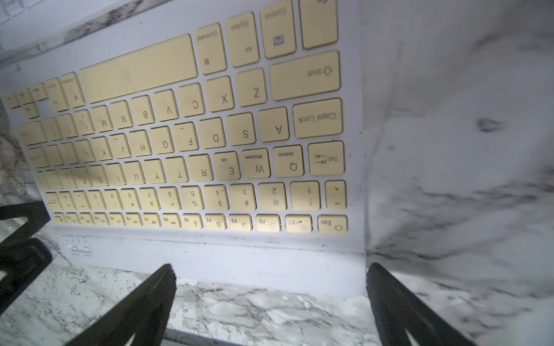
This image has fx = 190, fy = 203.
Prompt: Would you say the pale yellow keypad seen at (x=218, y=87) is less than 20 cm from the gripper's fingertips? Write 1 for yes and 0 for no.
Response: 1

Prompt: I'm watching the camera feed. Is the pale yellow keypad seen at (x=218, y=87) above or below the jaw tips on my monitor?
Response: above

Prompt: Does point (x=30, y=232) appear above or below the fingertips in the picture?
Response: above

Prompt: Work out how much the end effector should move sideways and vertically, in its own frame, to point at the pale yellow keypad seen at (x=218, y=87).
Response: 2.7 cm left, 7.9 cm up

